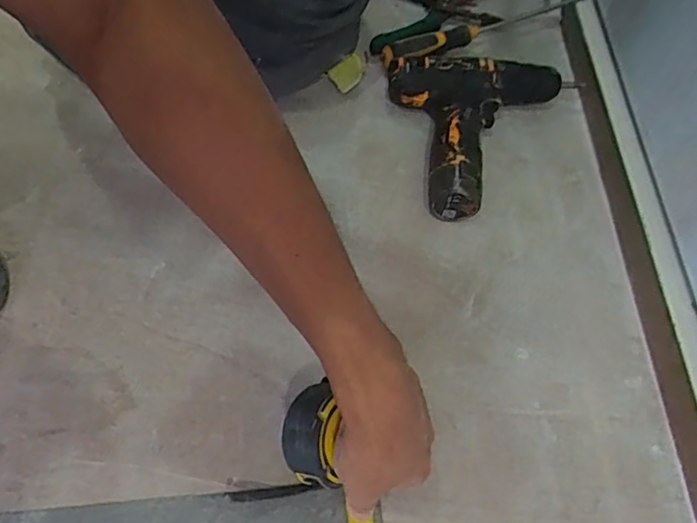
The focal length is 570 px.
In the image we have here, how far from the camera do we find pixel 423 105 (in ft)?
1.943

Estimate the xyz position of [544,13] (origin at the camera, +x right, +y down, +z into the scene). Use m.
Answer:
(0.232, -0.294, 0.669)

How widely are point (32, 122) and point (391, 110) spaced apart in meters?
0.366

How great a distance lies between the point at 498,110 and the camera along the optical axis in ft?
1.950

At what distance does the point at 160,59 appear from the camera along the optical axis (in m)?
0.249

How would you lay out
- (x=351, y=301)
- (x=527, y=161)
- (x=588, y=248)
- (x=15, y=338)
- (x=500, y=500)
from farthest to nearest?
(x=527, y=161)
(x=588, y=248)
(x=15, y=338)
(x=500, y=500)
(x=351, y=301)

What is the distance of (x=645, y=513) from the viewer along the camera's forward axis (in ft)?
1.394

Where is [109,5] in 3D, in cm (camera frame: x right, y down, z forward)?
(-10.1, -10.8, 23.8)

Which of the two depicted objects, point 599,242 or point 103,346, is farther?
point 599,242

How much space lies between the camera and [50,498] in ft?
1.355

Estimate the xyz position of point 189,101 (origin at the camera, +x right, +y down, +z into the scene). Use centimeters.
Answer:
(-7.0, -7.1, 25.1)

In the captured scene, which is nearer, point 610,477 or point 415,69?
point 610,477

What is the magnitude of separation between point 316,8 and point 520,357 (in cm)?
33.4

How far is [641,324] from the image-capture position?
0.495 metres

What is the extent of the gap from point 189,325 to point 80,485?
0.143 meters

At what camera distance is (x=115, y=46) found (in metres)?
0.250

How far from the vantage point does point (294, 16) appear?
1.454 feet

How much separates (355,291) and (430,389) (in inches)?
7.43

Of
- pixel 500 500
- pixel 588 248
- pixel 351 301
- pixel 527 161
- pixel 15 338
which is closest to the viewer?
pixel 351 301

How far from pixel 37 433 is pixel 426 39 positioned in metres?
0.538

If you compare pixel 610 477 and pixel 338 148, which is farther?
pixel 338 148

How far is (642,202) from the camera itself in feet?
1.704

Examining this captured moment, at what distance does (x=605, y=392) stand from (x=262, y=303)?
11.76 inches
